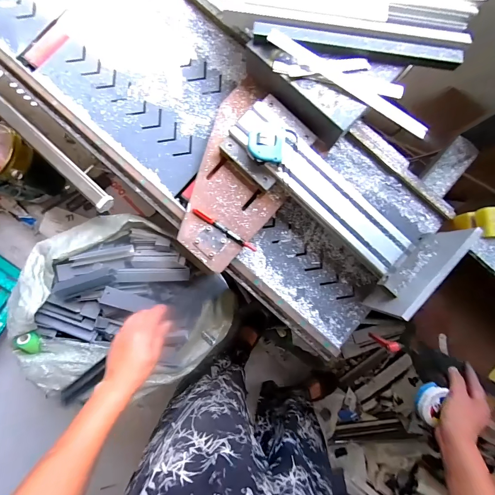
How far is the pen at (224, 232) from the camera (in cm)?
55.9
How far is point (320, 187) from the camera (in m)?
0.514
